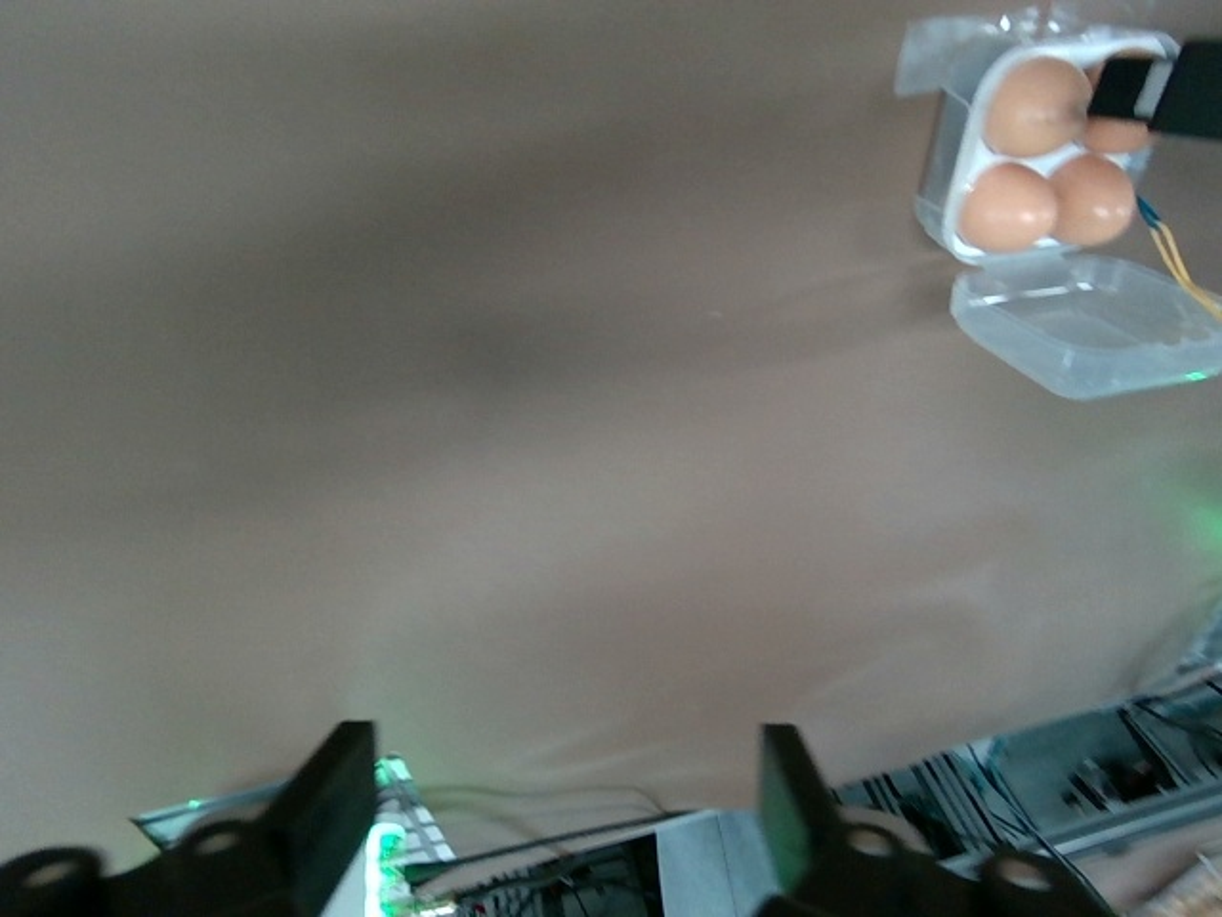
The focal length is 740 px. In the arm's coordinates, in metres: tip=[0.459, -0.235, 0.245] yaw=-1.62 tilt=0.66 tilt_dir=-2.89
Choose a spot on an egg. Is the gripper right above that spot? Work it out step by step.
Egg: at (1007, 211)
Going straight down, the gripper lands at: (470, 264)
Offset right in the picture ≈ 0.254 m
Offset up in the picture ≈ 0.014 m
Picture right, in the arm's axes = (cos(yaw), sin(yaw)) = (cos(-1.62), sin(-1.62)) = (-0.049, -0.999)
Picture up, in the arm's axes = (-sin(yaw), cos(yaw)) = (0.999, -0.049)
Move = offset right · picture right + offset up · picture up = 0.254 · (-0.049, -0.999) + 0.014 · (0.999, -0.049) = (0.002, -0.254) m
Target = tip + move = (0.459, -0.235) + (0.002, -0.254) = (0.461, -0.489) m
Distance to move = √(0.002² + (-0.254)²) = 0.254 m
Lined up (within 0.02 m)? 0.254 ≥ 0.02, so no
